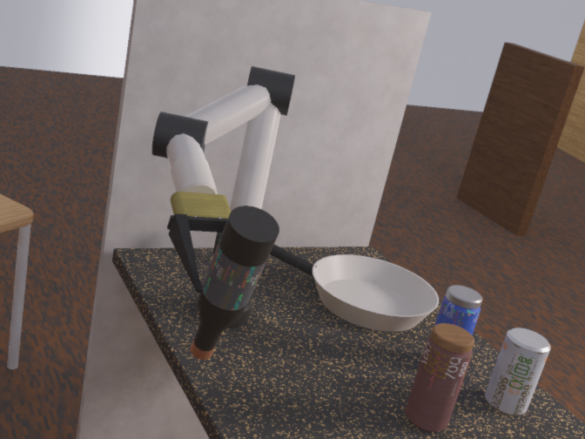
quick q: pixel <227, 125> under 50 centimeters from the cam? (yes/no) No
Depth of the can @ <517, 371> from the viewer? It's about 117.4 centimeters away.
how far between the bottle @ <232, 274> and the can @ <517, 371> Roughly 52.7 centimeters in a straight line.
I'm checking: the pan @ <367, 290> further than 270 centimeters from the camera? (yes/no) No
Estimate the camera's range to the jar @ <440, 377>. About 107.8 centimeters.
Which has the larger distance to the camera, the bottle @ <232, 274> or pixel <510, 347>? It would be pixel <510, 347>.
